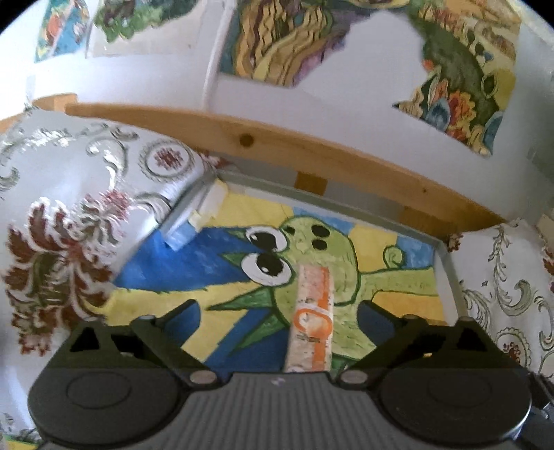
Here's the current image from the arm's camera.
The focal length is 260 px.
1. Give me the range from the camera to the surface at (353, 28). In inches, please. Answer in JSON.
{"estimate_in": 11.3}
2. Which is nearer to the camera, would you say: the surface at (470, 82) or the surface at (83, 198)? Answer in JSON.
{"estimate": "surface at (83, 198)"}
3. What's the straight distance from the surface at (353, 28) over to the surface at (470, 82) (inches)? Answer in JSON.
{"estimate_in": 9.1}
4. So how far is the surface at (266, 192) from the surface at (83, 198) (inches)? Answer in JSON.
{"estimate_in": 9.1}
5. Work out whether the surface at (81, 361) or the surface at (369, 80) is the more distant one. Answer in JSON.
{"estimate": "surface at (369, 80)"}
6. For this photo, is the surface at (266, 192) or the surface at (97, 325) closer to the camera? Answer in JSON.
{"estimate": "surface at (97, 325)"}
